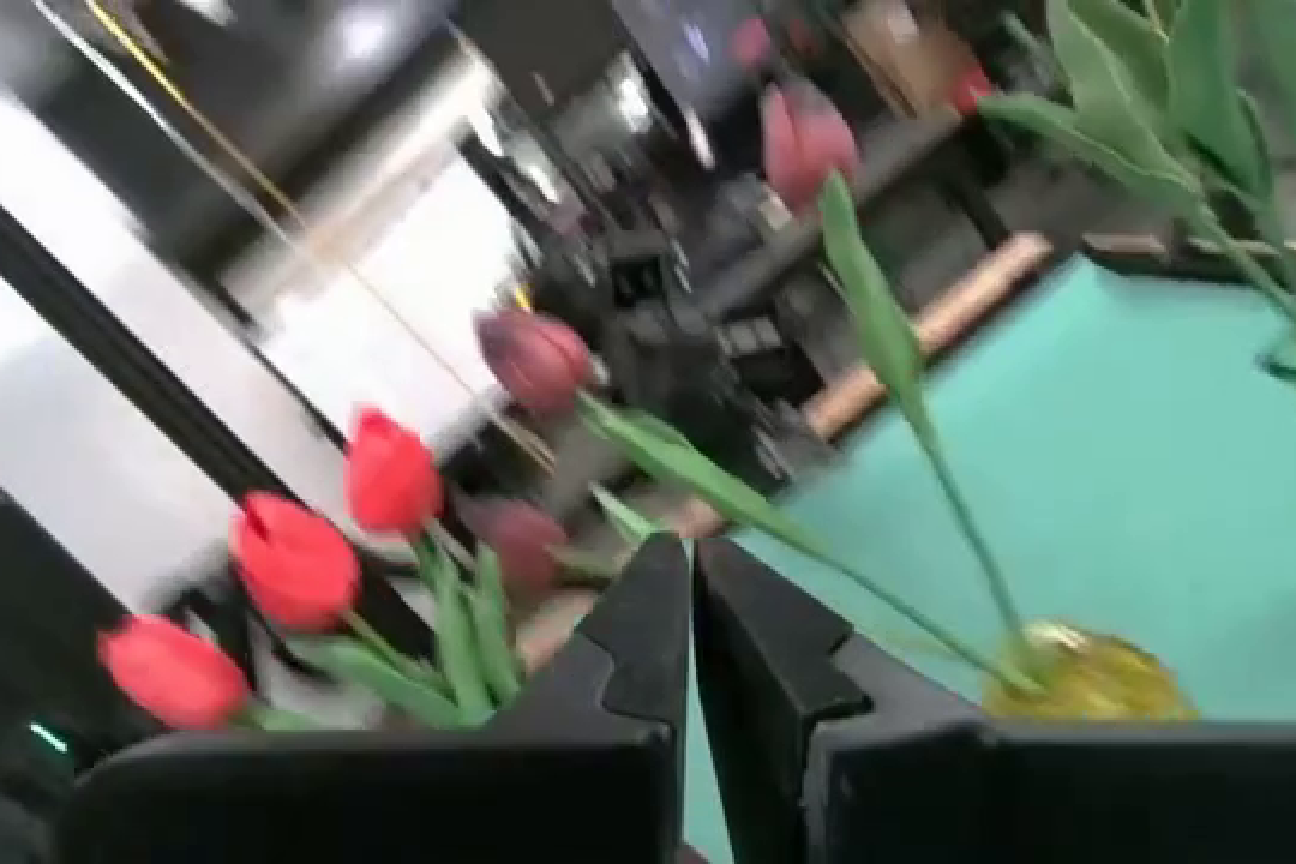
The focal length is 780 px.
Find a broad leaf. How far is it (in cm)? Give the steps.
Location: (1021, 109)
Endpoints: (996, 96), (1199, 200)
Size in pixels = sqrt((1199 - 996)^2 + (200 - 96)^2) = 228 px
True size ≈ 8.3 cm
Distance from the camera = focal length * true size / size in pixels = 780 * 8.3 / 228 = 28.4 cm
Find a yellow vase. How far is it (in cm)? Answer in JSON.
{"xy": [1105, 682], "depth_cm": 27.7}
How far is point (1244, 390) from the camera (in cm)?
46.1
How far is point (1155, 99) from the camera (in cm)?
23.1
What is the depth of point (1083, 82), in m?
0.276
